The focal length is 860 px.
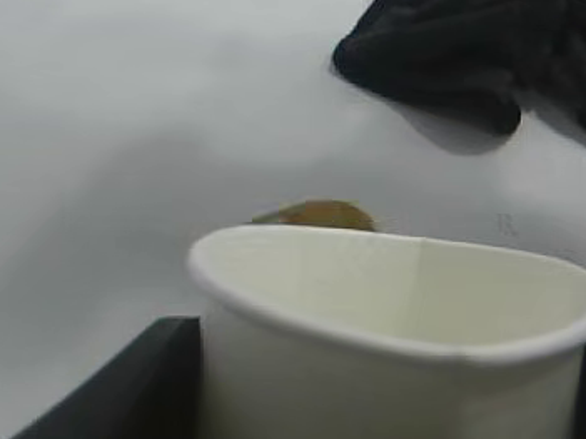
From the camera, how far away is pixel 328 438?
10.3cm

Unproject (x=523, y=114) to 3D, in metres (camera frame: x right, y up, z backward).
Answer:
(0.083, 0.038, -0.304)

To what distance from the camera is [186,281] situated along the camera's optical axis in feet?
0.816

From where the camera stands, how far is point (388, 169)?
0.286 meters

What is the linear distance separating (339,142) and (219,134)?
4.2 centimetres

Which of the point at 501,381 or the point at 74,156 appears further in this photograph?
the point at 74,156

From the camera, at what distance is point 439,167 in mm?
287

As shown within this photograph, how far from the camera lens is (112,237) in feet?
0.864

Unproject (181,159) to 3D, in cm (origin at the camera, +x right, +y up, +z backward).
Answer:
(-3.7, 2.0, -29.2)

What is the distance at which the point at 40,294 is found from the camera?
24.6 cm

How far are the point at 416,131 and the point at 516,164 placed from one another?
1.50 inches

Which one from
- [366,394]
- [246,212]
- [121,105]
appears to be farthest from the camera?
[121,105]

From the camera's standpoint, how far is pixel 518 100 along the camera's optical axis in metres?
0.300

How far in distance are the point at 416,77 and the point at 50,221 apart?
131 millimetres

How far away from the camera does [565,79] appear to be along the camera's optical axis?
29.5 cm

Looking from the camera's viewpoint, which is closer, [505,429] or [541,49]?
[505,429]

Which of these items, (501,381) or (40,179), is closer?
(501,381)

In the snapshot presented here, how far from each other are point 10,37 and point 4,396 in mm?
177

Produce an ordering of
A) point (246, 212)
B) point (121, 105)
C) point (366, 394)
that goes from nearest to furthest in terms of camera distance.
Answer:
point (366, 394) < point (246, 212) < point (121, 105)

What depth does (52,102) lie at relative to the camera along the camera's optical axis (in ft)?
1.040

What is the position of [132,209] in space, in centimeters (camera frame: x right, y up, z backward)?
(-4.8, 0.3, -27.3)

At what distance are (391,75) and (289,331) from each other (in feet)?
0.725
